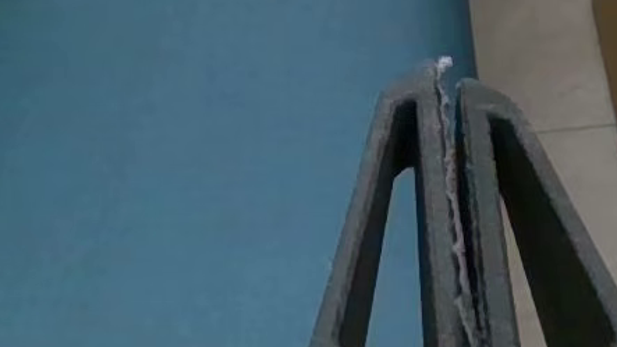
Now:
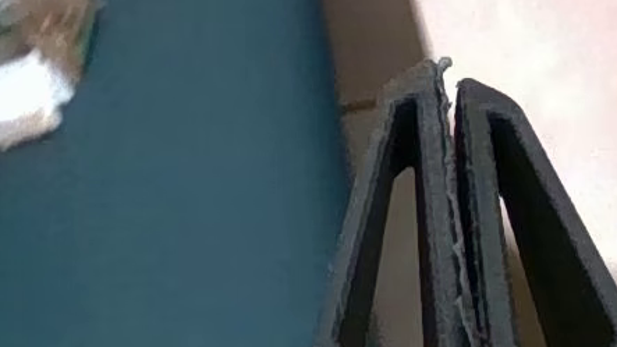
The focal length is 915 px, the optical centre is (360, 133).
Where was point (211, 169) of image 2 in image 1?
out of view
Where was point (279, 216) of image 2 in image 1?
out of view
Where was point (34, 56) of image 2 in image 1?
out of view
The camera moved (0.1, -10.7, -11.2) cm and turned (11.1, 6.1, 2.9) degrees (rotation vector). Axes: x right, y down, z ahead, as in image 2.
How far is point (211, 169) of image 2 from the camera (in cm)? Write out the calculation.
In image 1: out of view, so can't triangulate
Depth: about 108.5 cm
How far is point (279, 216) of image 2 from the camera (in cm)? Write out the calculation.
In image 1: out of view, so can't triangulate
Depth: about 101.0 cm
